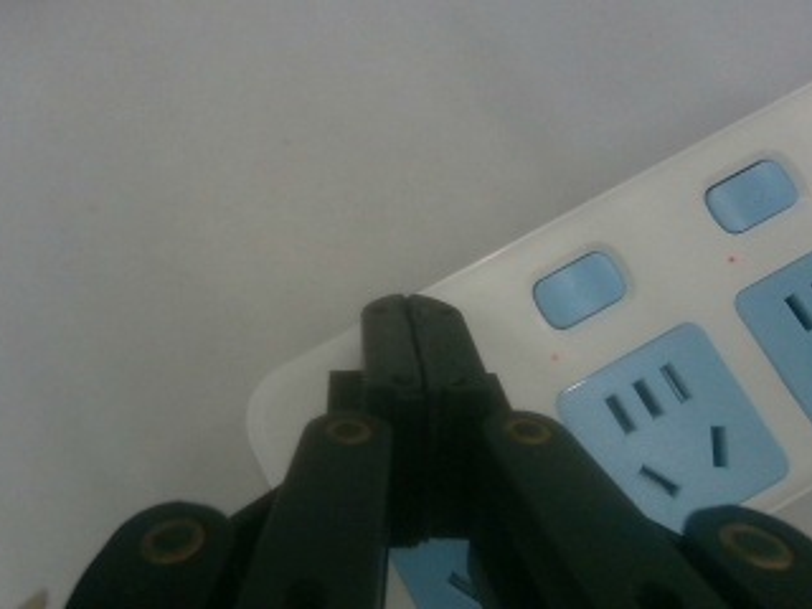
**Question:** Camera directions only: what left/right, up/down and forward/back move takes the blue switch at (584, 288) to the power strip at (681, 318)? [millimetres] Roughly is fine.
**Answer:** 19mm right, 6mm down, 2mm back

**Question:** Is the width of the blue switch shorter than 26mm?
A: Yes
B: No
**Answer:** A

